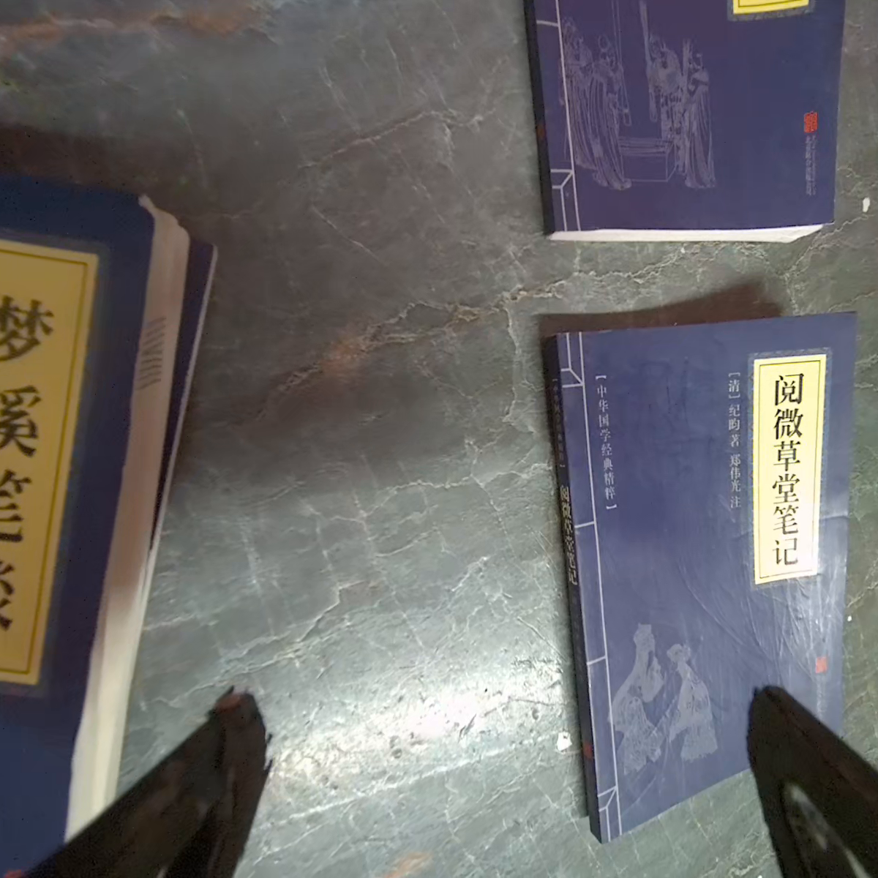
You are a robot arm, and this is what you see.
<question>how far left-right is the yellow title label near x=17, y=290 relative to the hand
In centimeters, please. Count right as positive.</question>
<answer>-11.0</answer>
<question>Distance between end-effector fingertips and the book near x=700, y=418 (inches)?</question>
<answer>5.9</answer>
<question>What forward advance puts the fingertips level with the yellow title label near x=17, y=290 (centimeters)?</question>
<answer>5.0</answer>
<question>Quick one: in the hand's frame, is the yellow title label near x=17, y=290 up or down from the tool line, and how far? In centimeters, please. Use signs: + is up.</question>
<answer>6.5</answer>
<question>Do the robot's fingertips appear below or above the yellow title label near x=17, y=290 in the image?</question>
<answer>below</answer>
